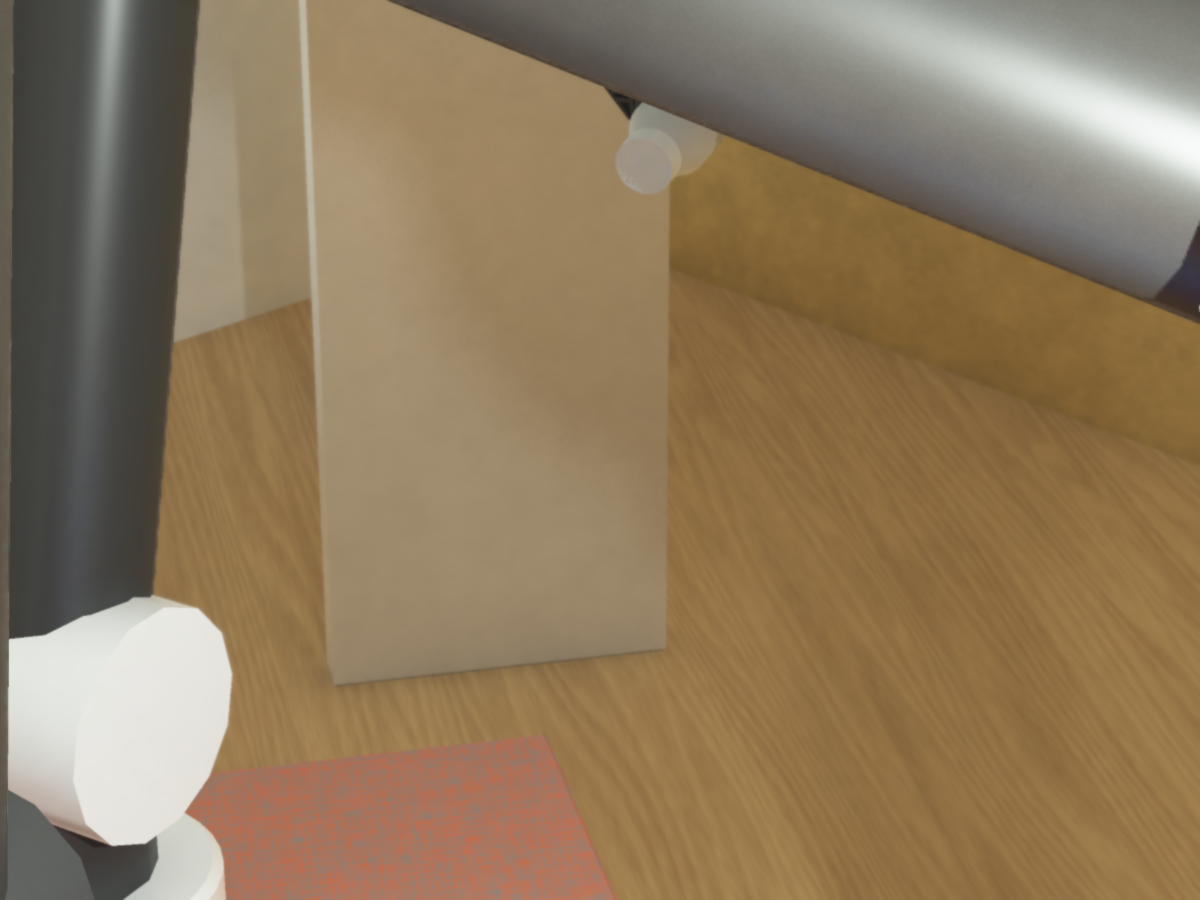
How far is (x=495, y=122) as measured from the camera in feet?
9.343

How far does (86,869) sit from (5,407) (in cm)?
42.0

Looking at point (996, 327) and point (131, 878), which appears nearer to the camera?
point (131, 878)

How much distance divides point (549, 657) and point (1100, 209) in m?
2.373

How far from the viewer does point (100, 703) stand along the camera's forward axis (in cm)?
120.4

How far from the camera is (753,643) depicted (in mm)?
3128

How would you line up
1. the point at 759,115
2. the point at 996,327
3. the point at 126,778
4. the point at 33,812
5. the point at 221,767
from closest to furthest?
the point at 759,115, the point at 33,812, the point at 126,778, the point at 221,767, the point at 996,327

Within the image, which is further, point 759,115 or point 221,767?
point 221,767

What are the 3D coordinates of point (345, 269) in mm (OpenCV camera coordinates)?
(-230, -163, 2873)

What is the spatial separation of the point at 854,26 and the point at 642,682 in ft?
7.710

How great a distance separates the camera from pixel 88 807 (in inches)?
47.70

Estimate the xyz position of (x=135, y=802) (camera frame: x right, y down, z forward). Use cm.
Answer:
(-18.1, 13.7, 123.7)

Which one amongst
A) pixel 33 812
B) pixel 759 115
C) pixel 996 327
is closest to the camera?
pixel 759 115

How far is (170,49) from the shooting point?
1.178 m

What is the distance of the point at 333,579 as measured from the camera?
2.998 meters

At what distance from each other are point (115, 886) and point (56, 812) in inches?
2.44

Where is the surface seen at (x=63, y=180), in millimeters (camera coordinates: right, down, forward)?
(-199, -100, 1175)

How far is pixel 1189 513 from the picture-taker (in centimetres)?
339.5

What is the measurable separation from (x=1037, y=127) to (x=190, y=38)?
0.535m

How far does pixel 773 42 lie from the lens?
732 mm

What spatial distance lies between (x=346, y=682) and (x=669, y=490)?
545 mm

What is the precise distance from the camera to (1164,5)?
0.731 m
